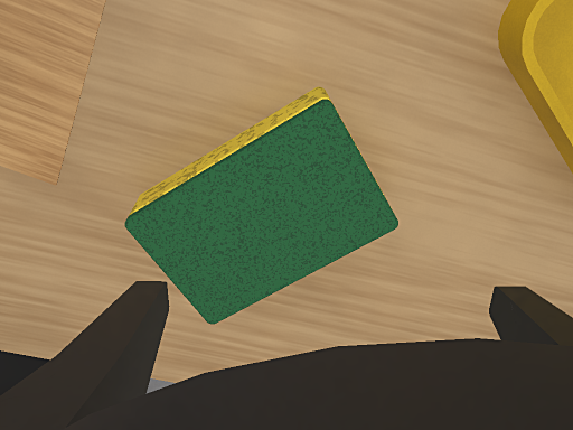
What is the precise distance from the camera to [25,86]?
0.208 meters

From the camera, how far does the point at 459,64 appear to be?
0.212 meters

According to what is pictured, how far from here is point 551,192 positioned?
241 mm

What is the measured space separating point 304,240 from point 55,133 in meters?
0.120

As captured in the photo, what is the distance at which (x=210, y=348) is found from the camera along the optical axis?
27.5cm

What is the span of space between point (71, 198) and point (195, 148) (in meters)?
0.065

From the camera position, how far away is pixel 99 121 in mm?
216

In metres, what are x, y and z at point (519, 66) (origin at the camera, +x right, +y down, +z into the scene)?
(0.094, -0.060, 0.199)

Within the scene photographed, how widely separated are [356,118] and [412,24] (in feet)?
0.146

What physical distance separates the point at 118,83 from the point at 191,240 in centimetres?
7.4

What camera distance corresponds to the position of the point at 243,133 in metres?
0.216

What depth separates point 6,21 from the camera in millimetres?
196

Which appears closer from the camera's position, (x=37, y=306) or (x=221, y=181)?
(x=221, y=181)

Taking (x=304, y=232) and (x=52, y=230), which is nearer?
(x=304, y=232)

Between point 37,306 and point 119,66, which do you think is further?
point 37,306

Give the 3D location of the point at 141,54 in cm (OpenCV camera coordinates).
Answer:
(-6.0, -6.7, 20.4)

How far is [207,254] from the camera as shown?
214 millimetres

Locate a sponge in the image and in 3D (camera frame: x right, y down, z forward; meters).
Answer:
[263, 209], at (-0.010, -0.002, 0.206)
